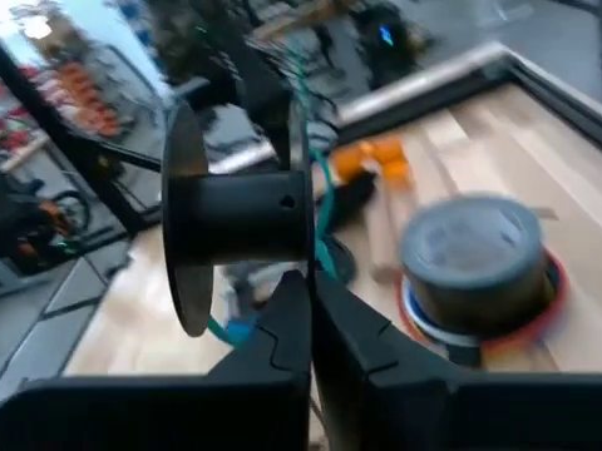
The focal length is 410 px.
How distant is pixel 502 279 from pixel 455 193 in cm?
23.0

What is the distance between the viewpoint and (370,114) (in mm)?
763

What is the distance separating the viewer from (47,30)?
164.85 inches

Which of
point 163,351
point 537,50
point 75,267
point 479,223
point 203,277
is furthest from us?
point 75,267

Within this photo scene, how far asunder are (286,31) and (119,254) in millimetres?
1680

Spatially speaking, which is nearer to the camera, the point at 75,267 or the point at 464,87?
the point at 464,87

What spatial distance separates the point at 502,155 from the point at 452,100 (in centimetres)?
18.8

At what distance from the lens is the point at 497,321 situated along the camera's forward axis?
0.329 m

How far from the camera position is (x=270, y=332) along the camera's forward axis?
0.070 metres

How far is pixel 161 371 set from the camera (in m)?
0.477

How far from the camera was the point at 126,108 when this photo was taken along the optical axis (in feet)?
15.823

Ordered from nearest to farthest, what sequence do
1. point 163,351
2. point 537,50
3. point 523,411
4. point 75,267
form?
point 523,411 < point 163,351 < point 537,50 < point 75,267

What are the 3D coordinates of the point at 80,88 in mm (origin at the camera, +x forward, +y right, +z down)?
(4438, -2539, -1583)

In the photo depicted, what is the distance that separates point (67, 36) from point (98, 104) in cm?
79.1

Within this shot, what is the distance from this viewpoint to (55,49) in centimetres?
425.5

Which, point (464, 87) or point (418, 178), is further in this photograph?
point (464, 87)

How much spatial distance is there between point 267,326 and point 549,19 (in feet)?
11.344

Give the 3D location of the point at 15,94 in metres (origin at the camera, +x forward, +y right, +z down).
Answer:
(0.643, -0.485, -0.223)

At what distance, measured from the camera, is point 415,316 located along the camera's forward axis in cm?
37.7

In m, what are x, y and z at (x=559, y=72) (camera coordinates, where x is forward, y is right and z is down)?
(2.235, 1.353, -0.807)

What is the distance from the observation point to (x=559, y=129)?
52.1cm

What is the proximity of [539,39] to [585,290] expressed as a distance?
9.402 ft

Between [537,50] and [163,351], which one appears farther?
[537,50]
